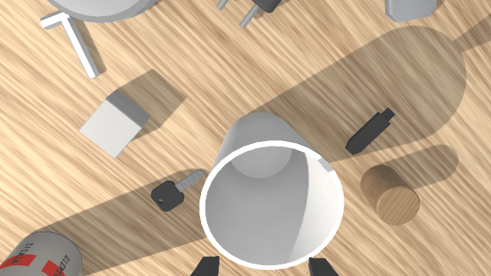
lateral delta fingertips to the block
Use inches.
=> From here, 3.7 inches left.
Work out whether, in its camera frame, the gripper shifts up or down to point straight at the plug near (369, 131).
=> That's a move up.
Find: distance between gripper tips and the cup. Use inches.
=> About 4.6 inches.
